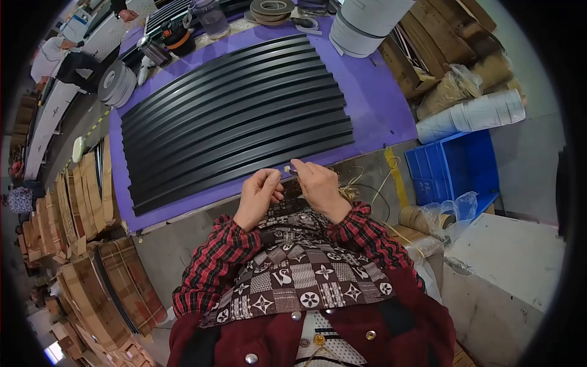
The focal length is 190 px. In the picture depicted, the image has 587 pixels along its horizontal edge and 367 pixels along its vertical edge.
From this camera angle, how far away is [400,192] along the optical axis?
1.24 metres

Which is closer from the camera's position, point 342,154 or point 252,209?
point 252,209

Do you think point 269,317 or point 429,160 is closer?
point 269,317

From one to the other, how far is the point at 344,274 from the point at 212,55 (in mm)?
753

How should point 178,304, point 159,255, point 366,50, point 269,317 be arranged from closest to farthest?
point 269,317 → point 178,304 → point 366,50 → point 159,255

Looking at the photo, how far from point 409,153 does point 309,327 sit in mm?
1420

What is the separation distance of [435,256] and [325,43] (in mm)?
1191

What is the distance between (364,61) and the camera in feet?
1.64

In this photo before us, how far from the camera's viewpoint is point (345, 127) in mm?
502

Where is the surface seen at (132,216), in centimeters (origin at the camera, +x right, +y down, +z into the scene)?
(-59.1, 9.0, 55.5)

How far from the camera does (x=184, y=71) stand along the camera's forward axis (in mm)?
529

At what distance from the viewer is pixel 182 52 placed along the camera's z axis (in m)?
0.52

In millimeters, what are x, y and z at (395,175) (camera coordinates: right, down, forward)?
(835, -132, 1226)

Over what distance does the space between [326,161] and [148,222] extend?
2.164 ft

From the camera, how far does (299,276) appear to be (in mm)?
210

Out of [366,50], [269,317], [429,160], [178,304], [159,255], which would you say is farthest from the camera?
[159,255]

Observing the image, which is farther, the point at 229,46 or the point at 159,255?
the point at 159,255

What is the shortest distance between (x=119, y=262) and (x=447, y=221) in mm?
2389

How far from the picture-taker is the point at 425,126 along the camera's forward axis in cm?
104.3

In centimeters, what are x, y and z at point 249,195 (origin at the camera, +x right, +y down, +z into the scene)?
(-5.6, 0.4, 30.8)

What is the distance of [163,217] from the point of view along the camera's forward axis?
1.817 feet

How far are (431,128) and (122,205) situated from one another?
186.2 cm

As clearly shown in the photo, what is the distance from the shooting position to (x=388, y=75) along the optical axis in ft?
1.65
